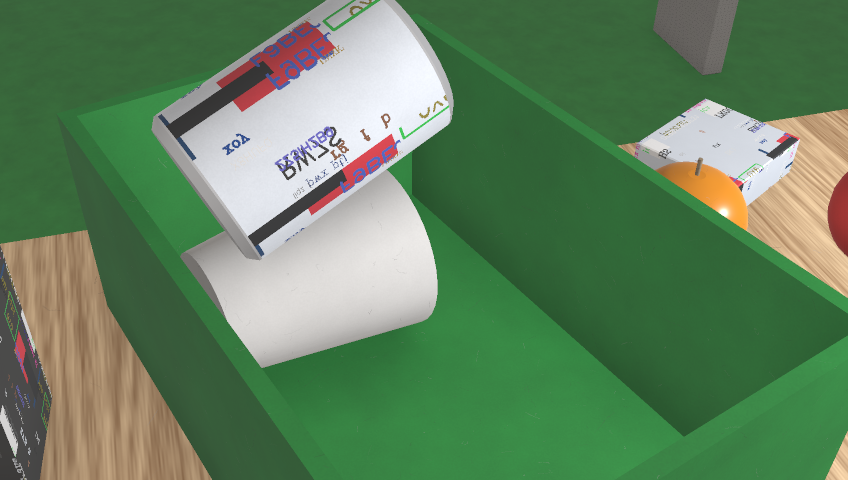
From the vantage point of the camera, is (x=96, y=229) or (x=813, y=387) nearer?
(x=813, y=387)

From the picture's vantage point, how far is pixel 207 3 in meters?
2.709

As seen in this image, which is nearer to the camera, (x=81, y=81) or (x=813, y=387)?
(x=813, y=387)

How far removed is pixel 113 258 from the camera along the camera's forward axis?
43.3cm

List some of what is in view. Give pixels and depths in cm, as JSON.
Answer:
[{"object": "cup", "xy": [326, 277], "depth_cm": 41.8}, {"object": "can", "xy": [307, 119], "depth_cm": 36.3}]

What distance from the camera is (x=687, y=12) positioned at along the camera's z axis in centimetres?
243.0

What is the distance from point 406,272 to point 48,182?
5.776 feet

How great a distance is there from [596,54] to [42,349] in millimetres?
2201

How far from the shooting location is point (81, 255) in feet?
1.755

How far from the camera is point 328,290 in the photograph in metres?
0.419

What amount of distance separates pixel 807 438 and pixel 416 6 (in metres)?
2.505

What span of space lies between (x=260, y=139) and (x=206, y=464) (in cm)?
15.3

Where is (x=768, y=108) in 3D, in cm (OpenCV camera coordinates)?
(85.1, -32.5, 229.3)

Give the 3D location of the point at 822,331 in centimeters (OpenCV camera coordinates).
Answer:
(14.7, 3.4, 34.3)

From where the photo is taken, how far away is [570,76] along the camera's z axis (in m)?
2.403

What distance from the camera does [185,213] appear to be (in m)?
0.490

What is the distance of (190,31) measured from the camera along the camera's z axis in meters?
2.566

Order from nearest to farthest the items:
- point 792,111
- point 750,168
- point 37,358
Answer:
point 37,358 → point 750,168 → point 792,111
